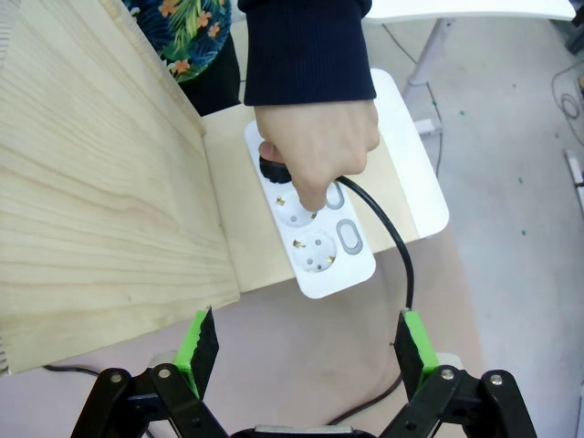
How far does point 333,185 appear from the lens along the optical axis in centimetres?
32.3

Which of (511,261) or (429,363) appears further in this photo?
(511,261)

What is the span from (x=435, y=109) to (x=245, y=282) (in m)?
1.375

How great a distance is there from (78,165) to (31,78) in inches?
1.54

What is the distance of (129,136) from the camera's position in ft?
0.525

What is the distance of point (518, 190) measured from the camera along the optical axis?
4.147 feet

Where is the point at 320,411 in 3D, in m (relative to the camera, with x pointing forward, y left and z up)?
(0.346, -0.033, -0.215)

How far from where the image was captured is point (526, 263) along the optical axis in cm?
120.9

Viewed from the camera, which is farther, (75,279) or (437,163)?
(437,163)

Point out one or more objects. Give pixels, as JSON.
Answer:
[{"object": "cable", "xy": [389, 227]}]

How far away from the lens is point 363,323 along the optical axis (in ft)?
1.179

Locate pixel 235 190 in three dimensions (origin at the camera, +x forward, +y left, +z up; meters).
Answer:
(0.344, 0.060, 0.039)

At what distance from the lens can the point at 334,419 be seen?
34.3 cm

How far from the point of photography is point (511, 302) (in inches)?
46.78

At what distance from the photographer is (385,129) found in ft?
1.110

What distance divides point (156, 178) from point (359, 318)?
0.886ft

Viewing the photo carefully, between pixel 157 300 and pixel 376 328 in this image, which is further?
pixel 376 328

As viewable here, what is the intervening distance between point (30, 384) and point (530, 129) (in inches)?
79.33
